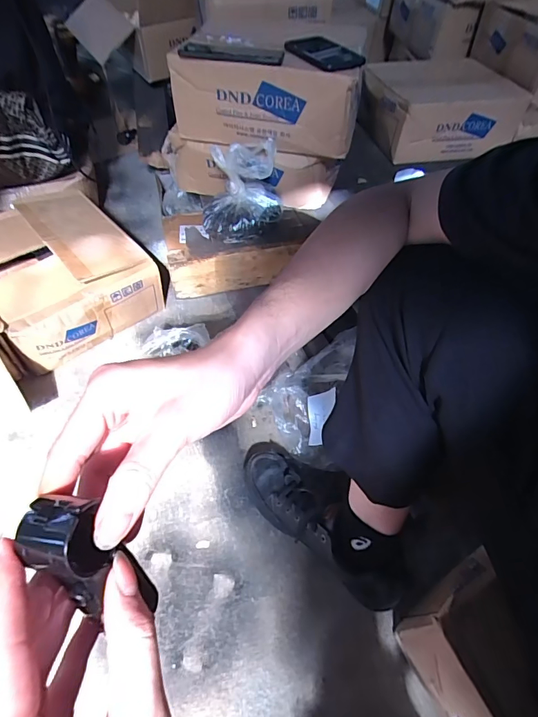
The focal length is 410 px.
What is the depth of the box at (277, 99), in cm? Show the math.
Opposite edges: (170, 86), (361, 86)
Physical size ≈ 33.9 cm
Size in the image = 361 - 170 = 191 px
Distance = focal length × physical size / size in the image = 410 × 33.9 / 191 = 72.8 cm
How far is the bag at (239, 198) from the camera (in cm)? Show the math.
Opposite edges: (239, 143), (239, 242)
Physical size ≈ 17.7 cm
Size in the image = 242 - 143 = 99 px
Distance = focal length × physical size / size in the image = 410 × 17.7 / 99 = 73.3 cm
